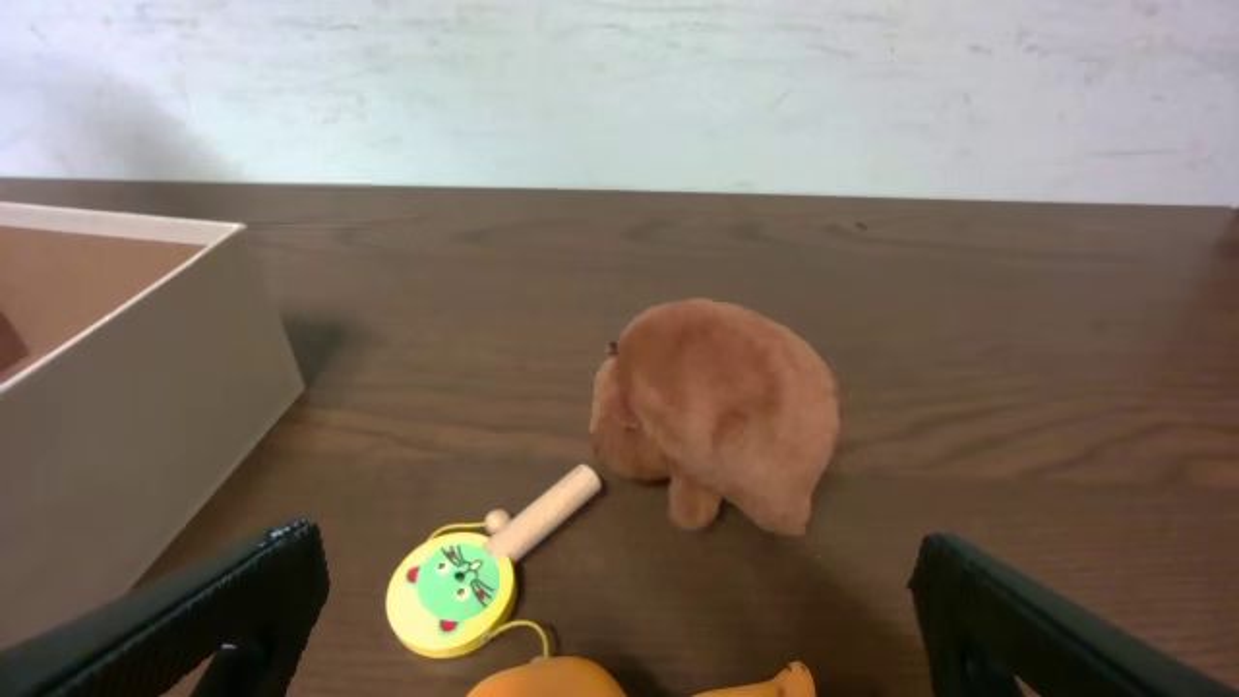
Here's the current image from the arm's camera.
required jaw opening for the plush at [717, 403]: 10 centimetres
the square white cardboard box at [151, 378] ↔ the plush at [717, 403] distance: 23 centimetres
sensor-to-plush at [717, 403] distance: 25 centimetres
